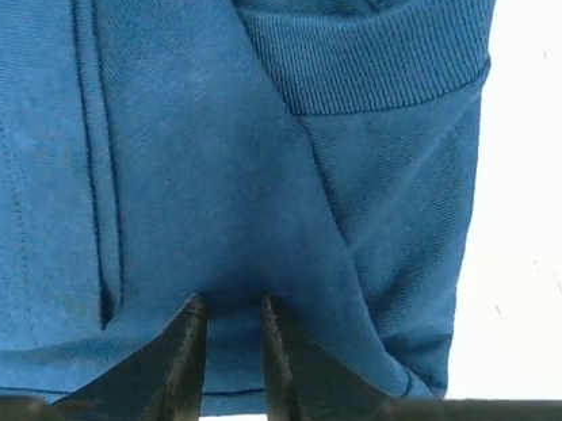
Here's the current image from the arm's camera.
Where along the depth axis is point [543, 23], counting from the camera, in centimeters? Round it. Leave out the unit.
12
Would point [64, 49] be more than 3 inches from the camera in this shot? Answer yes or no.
Yes.
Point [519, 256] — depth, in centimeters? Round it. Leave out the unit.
14
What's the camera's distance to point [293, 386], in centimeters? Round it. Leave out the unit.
8
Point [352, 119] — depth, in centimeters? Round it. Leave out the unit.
12
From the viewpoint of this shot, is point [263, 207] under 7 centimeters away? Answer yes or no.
No.
